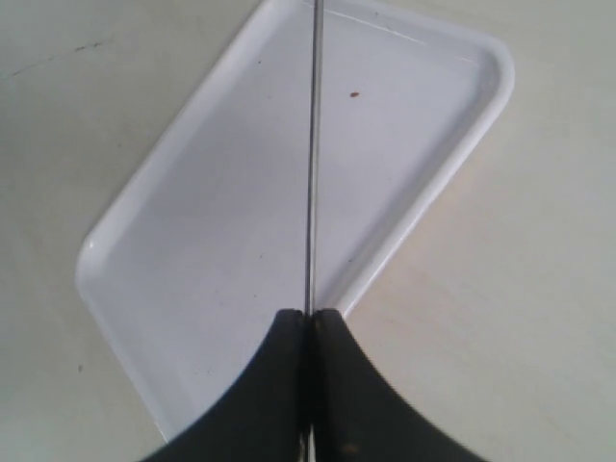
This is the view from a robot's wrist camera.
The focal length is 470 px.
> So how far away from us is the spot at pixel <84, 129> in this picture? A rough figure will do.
It's about 41 cm away.
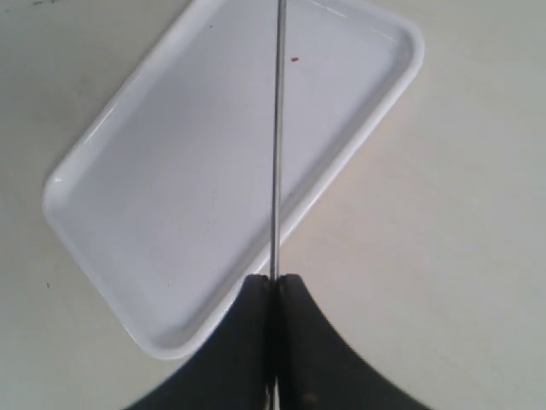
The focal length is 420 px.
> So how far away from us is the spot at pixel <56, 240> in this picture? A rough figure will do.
It's about 34 cm away.
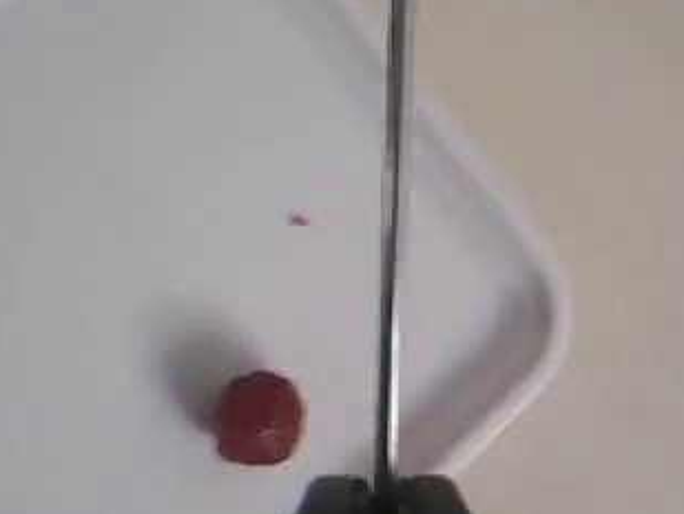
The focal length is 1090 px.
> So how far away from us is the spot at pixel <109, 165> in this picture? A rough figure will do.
It's about 30 cm away.
